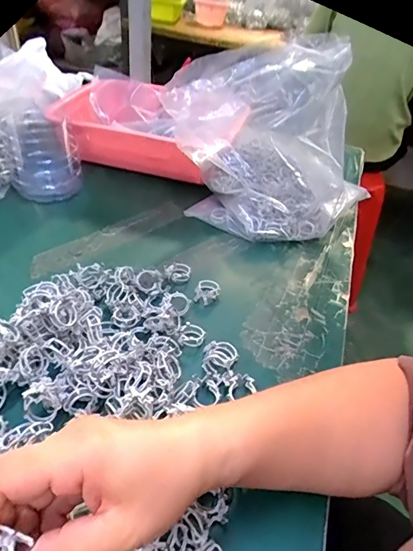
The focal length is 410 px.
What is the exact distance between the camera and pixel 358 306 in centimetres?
145.6

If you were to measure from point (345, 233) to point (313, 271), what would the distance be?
104mm

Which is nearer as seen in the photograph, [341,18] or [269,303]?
[269,303]

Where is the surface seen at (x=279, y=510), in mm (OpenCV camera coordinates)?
(53, 171, 297)

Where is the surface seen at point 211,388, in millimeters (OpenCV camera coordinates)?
(4, 101, 364)

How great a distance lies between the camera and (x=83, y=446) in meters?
0.194

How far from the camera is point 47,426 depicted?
1.020ft

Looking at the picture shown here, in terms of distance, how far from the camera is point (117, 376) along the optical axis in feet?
1.129

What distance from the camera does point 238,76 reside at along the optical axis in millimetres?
441

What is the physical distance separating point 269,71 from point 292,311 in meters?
0.268

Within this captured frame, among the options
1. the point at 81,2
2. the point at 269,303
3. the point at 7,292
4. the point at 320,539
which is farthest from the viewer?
the point at 81,2

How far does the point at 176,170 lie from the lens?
625 mm

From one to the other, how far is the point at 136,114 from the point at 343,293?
0.464 m

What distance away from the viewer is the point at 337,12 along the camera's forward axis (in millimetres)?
898

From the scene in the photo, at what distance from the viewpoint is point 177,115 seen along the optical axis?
48.4 centimetres

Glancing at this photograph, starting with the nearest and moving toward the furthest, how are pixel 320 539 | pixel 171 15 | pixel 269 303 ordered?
pixel 320 539 → pixel 269 303 → pixel 171 15

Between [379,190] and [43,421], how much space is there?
3.822ft

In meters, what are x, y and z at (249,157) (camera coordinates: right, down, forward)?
(0.058, -0.159, 0.549)

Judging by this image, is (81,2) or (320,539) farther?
(81,2)

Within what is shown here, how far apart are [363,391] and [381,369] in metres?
0.033

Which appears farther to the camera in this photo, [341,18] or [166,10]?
[166,10]

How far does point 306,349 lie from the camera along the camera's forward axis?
0.414m

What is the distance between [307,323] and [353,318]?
3.605 ft
